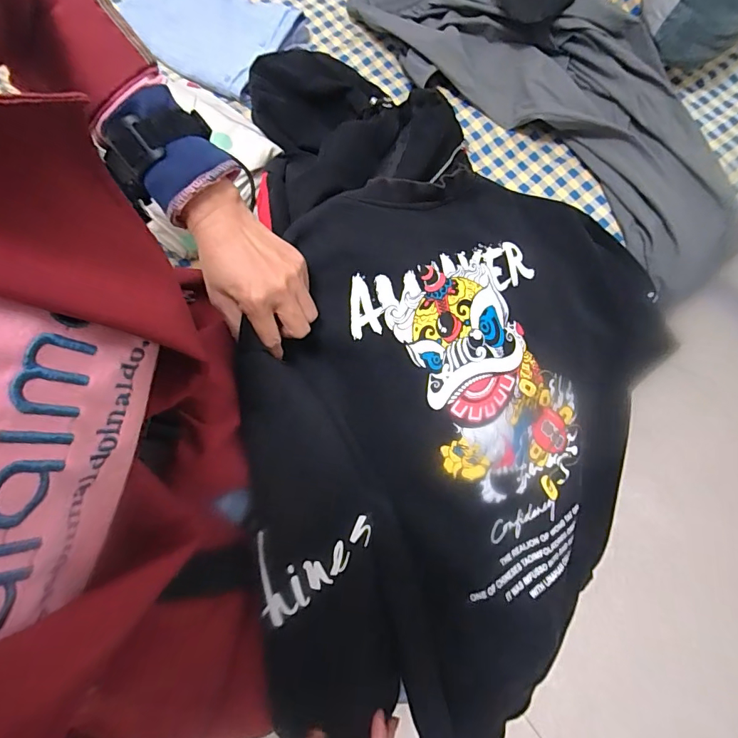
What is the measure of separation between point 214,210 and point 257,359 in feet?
0.40

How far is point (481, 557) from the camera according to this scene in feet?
1.50

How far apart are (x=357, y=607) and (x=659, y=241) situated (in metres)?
0.60

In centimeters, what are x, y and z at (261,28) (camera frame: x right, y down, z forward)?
(-17.3, -55.7, 67.8)

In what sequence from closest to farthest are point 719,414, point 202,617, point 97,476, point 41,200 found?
point 41,200 < point 97,476 < point 202,617 < point 719,414

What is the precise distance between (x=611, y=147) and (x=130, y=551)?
736 millimetres

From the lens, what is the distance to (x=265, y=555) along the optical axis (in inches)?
14.40

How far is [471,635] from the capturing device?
443mm

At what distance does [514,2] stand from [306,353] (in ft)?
2.23

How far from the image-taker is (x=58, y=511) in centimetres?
20.2

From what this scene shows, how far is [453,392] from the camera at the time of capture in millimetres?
446

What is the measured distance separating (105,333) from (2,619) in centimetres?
11.3

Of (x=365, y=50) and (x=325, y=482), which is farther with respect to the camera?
(x=365, y=50)

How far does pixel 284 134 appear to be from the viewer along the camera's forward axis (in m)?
0.60

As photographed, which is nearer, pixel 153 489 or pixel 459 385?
pixel 153 489

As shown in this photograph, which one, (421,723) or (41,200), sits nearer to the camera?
(41,200)

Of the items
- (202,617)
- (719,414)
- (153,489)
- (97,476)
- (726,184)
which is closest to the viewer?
(97,476)

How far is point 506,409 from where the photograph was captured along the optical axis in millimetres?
468

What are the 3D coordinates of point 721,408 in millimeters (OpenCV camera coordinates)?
(861, 95, 1009)

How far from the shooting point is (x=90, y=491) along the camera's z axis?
0.23 metres

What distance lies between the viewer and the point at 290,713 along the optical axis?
1.365 ft

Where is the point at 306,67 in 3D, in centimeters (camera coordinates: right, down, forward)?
(-8.9, -43.6, 60.0)

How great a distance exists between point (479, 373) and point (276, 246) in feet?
0.78
